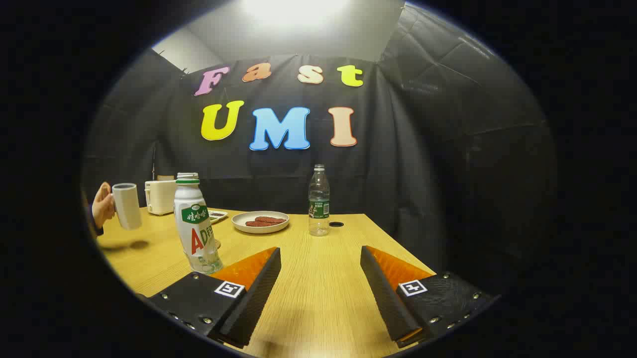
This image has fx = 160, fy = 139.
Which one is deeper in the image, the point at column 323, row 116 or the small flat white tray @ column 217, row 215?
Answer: The point at column 323, row 116 lies farther out.
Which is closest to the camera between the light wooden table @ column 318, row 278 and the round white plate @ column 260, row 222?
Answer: The closer one is the light wooden table.
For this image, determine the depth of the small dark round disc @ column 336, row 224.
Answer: It's about 571 mm away.
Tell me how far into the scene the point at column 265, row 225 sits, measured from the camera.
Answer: 479 mm or so.
